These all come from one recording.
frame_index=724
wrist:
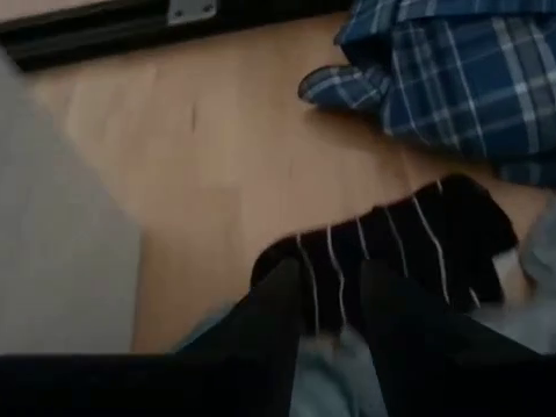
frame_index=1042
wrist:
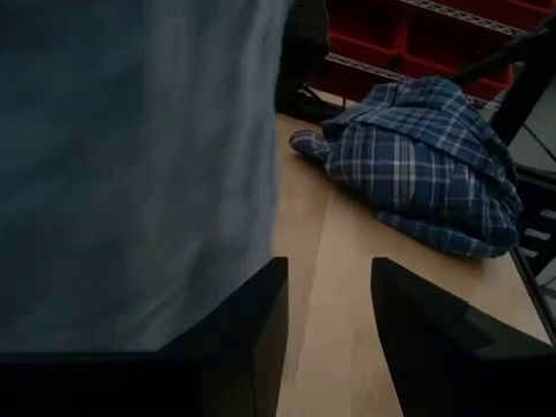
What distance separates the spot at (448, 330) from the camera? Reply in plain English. I'd say 6.4 cm.
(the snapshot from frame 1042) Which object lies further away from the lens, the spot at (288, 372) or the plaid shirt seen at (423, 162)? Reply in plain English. The plaid shirt seen at (423, 162), I'd say.
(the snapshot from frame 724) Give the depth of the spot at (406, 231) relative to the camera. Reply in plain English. 24.2 cm or so.
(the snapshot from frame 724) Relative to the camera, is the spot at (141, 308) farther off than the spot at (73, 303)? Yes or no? yes
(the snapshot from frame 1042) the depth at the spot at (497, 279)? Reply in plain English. Around 41.9 cm.
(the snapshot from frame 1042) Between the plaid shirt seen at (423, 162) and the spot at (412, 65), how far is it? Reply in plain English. That's roughly 153.2 cm.
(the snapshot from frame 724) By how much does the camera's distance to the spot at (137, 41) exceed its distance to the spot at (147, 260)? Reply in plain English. Roughly 12.7 cm farther from the camera.
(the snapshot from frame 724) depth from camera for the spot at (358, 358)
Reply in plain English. Around 21.2 cm.
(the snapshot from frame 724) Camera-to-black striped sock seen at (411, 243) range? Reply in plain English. It's about 23.7 cm away.
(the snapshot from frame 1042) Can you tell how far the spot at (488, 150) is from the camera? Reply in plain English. That's 46.2 cm.
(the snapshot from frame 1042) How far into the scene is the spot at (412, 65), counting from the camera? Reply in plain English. Around 175.4 cm.
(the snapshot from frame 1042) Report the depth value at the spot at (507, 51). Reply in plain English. Approximately 54.4 cm.
